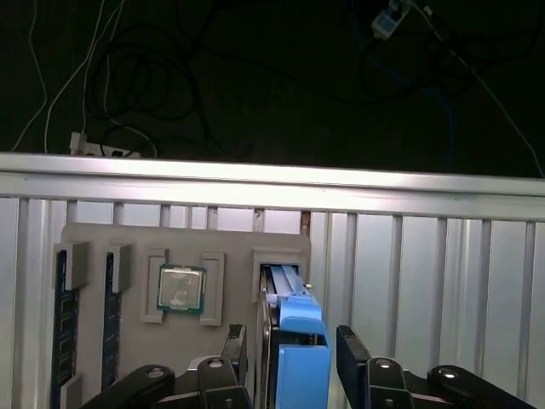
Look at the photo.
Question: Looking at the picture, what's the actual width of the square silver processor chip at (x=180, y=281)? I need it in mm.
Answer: Looks like 34 mm.

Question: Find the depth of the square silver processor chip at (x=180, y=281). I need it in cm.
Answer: I'd estimate 26.4 cm.

